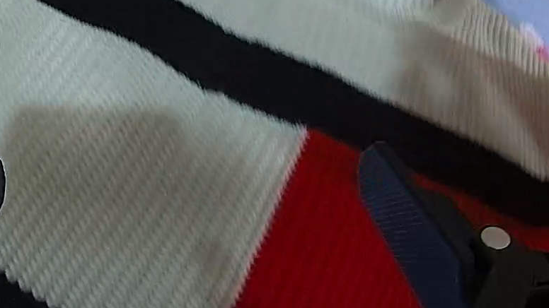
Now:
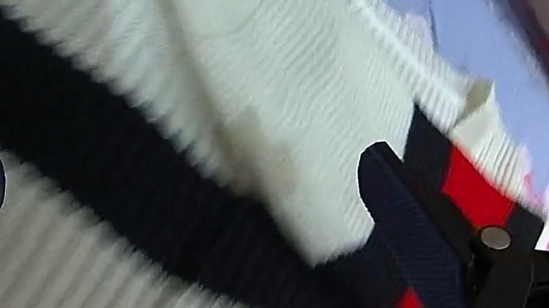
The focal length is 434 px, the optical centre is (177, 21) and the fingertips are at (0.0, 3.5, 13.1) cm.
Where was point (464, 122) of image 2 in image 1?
[437, 5]
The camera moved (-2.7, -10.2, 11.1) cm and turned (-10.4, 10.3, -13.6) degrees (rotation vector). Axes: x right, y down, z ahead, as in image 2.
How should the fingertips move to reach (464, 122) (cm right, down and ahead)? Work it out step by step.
Match in image 1: (437, 5)
Lens distortion: too large to triangulate
Depth ≈ 25.2 cm
Right of the camera ≈ 20.3 cm
Down from the camera ≈ 7.2 cm
From the fingertips = (right, down, depth) − fingertips = (20.3, 7.2, 25.2) − (0.0, 3.5, 13.1) = (20.3, 3.7, 12.1) cm
Would closing now pinch that exact spot? no
